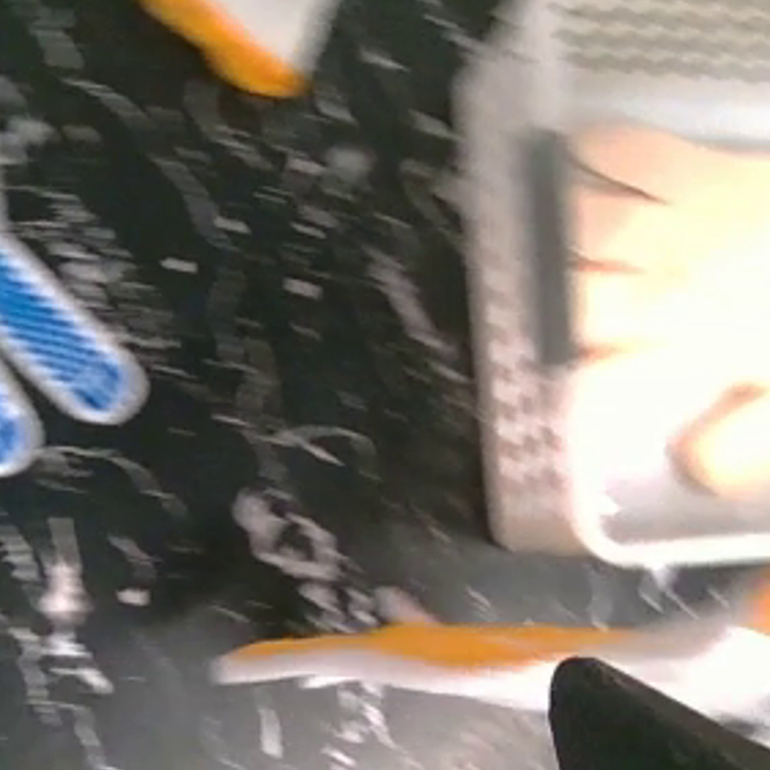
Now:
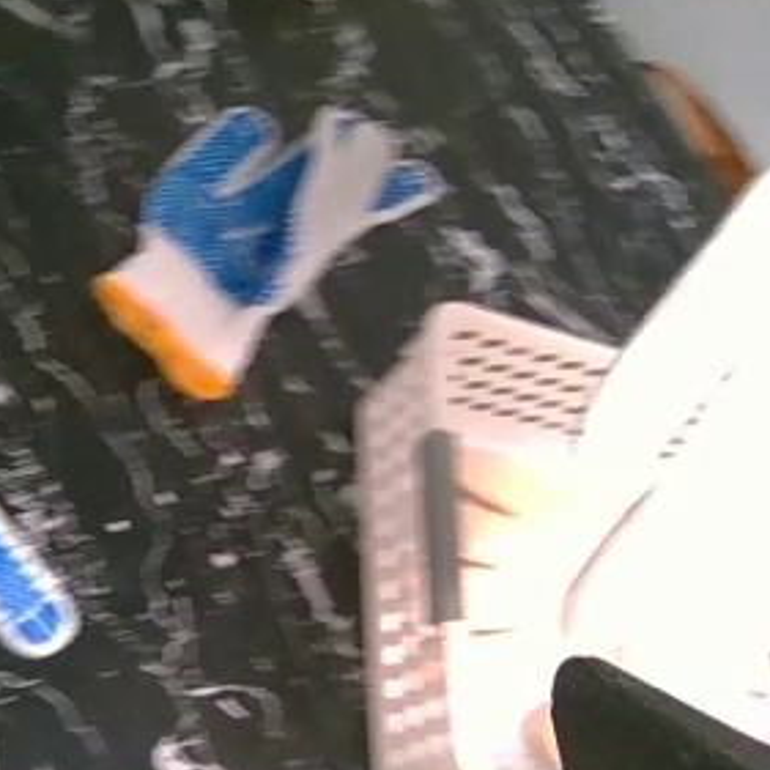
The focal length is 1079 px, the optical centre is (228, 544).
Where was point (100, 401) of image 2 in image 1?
[143, 116]
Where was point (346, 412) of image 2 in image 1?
[443, 90]
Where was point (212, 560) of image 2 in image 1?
[289, 286]
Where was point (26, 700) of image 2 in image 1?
[98, 468]
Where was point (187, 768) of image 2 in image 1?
[274, 521]
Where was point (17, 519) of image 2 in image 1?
[65, 274]
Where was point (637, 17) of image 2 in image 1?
out of view
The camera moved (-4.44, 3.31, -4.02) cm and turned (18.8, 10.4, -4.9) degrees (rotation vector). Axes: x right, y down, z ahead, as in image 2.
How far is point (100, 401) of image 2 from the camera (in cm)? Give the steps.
Match in image 1: (143, 116)
Lens distortion: small
Without the rotation = (143, 116) rotated by (-18.8, -10.4, 4.9) degrees = (-26, 471)
Shift in x = -26 - 100 = -126 px
Pixels from centre = -26 - 228 = -254 px
Depth = (focal length * move right - pixels from centre * move ahead) / shift = (1079 * (-4.44) - (-254) * (-4.02)) / (-126) = (-4790.76 - 1021.08) / (-126) = -5811.84 / (-126) = 46.1 cm
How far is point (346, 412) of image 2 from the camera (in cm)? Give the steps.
Match in image 1: (443, 90)
Lens distortion: small
Without the rotation = (443, 90) rotated by (-18.8, -10.4, 4.9) degrees = (255, 483)
Shift in x = 255 - 346 = -91 px
Pixels from centre = 255 - 228 = 27 px
Depth = (focal length * move right - pixels from centre * move ahead) / shift = (1079 * (-4.44) - 27 * (-4.02)) / (-91) = (-4790.76 - (-108.54)) / (-91) = -4682.22 / (-91) = 51.5 cm
